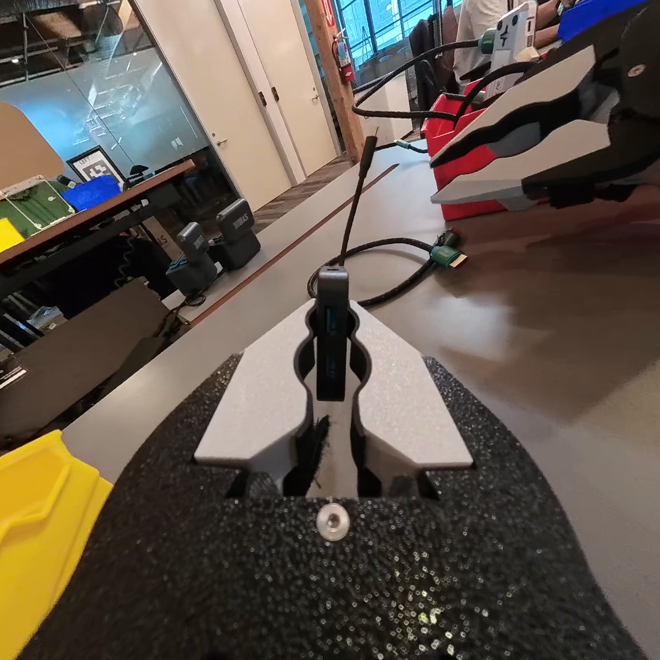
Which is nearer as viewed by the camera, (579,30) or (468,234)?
(468,234)

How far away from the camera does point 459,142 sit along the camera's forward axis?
0.208 m

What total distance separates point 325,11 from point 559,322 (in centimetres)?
394.7

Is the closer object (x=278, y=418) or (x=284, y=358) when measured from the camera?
(x=278, y=418)

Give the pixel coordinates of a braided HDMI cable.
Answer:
(450,257)

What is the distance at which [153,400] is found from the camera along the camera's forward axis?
281 mm

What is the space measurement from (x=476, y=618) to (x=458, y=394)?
0.164ft

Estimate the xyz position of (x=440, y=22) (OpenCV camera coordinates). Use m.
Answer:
(0.516, -1.437, 1.296)

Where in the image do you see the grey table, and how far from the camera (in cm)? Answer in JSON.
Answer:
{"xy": [535, 357], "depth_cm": 17.2}

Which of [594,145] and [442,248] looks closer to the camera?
[594,145]

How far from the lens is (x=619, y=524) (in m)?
0.109

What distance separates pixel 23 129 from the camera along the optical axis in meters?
1.009

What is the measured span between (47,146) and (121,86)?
2656 mm

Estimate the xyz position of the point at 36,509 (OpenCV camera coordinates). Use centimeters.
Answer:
(-12.5, 7.6, 11.8)

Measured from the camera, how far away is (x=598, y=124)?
156 millimetres

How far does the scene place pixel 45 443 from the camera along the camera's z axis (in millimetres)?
119

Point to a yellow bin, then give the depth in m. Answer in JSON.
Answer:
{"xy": [39, 518], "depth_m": 0.095}

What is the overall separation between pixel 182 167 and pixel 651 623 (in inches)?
70.02

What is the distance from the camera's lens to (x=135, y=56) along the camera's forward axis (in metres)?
2.820

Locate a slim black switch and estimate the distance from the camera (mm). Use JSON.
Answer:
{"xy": [332, 342], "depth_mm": 119}

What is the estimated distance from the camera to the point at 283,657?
0.120 feet
